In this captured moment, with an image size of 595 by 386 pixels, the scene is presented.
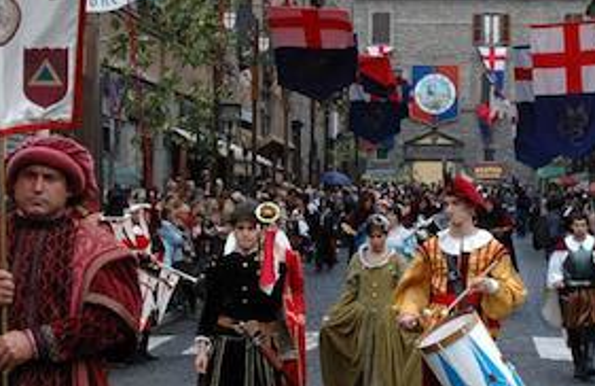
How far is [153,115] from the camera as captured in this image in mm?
31255

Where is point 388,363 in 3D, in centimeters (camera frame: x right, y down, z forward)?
(67, 126, 1325)

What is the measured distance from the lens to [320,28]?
3554cm

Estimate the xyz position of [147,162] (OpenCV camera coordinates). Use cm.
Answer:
(-256, -52, 3064)

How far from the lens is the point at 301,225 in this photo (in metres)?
34.7

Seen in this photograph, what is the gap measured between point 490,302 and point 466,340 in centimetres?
55

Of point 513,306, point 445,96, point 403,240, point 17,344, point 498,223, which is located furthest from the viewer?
point 445,96

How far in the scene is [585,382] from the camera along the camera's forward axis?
16.8m

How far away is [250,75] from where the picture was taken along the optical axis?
137ft

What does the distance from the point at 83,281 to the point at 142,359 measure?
1303cm

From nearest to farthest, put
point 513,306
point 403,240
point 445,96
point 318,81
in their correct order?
point 513,306 → point 403,240 → point 318,81 → point 445,96

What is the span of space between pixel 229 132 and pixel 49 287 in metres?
36.5

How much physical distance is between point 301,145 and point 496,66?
811cm

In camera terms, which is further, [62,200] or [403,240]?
[403,240]

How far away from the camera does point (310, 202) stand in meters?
39.3

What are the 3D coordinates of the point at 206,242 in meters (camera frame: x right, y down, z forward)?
(-1.20, 0.66, 23.67)

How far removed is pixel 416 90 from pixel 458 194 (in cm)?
5011

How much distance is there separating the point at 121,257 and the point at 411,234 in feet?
38.9

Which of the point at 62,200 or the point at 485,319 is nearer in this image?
the point at 62,200

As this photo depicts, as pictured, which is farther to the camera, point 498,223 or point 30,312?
point 498,223

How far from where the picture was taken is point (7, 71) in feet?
18.6

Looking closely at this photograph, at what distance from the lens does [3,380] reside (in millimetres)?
5150

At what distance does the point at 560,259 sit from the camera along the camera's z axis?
702 inches
